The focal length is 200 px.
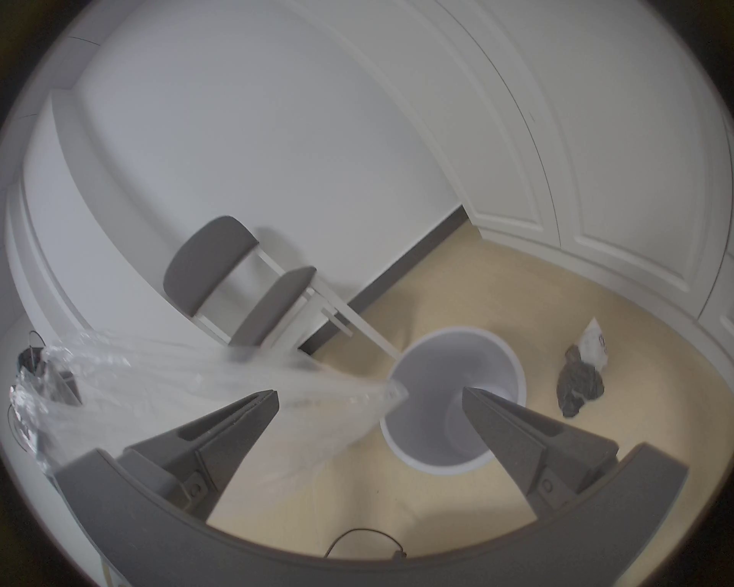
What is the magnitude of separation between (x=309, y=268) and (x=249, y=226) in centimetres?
52.2

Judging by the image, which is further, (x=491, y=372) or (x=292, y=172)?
(x=292, y=172)

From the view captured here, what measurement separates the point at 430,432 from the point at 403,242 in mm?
783

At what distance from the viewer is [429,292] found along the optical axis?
79.1 centimetres

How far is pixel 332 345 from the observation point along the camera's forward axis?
3.303ft

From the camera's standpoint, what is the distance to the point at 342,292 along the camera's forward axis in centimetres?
96.8

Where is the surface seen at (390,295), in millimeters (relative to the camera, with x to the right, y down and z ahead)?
(120, 11, 963)

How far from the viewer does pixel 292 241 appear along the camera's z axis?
32.11 inches

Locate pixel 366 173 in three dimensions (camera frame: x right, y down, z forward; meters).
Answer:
(0.000, -0.506, 0.758)

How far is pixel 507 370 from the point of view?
0.247 m

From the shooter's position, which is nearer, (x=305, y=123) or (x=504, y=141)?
(x=504, y=141)

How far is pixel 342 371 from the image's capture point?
32.17 inches

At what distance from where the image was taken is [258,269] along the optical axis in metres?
0.828

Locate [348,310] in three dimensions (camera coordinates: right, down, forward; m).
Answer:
(-0.046, 0.046, 0.514)

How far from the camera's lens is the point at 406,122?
686mm

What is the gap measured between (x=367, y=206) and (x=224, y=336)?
2.575 ft

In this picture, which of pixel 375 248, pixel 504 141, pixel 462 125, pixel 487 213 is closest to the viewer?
pixel 504 141

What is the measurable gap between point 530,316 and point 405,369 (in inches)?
15.26

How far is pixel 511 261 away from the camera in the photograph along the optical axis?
23.36 inches

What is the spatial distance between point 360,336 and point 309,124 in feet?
3.081

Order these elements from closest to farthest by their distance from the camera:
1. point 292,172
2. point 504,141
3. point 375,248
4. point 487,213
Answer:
point 504,141 → point 487,213 → point 292,172 → point 375,248

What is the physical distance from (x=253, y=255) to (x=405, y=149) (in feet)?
2.676
